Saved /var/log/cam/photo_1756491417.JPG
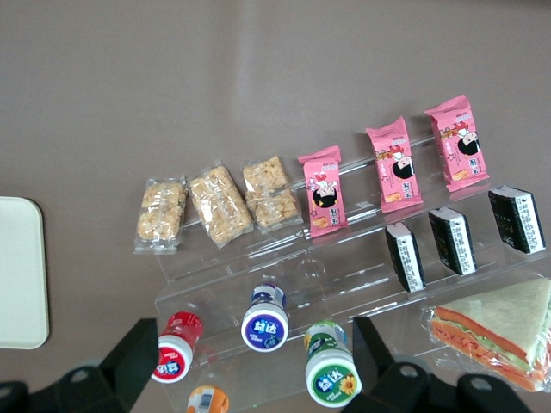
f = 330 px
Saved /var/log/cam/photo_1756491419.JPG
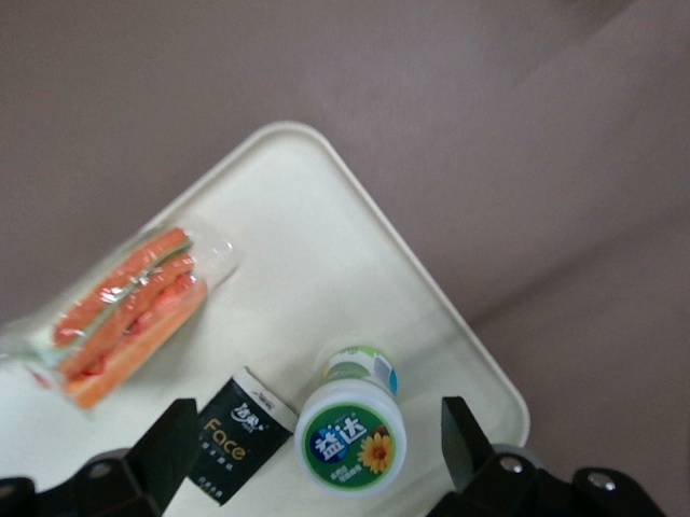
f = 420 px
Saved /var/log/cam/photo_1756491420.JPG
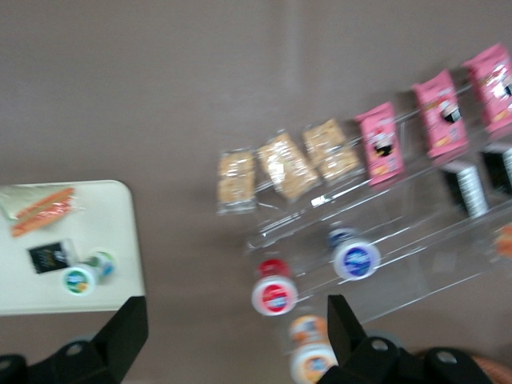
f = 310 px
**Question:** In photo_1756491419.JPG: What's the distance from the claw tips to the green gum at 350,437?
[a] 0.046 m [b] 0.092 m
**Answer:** a

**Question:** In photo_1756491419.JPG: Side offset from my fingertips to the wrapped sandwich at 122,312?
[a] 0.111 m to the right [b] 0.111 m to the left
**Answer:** b

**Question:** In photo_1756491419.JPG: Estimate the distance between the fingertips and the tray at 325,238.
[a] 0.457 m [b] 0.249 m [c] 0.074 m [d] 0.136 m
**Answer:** d

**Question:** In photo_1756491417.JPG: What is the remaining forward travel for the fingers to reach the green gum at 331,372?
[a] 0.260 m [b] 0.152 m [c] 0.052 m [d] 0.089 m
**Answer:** b

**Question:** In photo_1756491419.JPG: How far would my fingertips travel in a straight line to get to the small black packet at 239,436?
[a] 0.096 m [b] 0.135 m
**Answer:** b

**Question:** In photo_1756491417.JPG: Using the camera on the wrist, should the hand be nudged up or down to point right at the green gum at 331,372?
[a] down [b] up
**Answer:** a

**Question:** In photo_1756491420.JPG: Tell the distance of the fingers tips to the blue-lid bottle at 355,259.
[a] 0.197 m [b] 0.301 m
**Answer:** b

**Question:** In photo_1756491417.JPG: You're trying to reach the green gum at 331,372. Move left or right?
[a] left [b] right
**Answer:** b

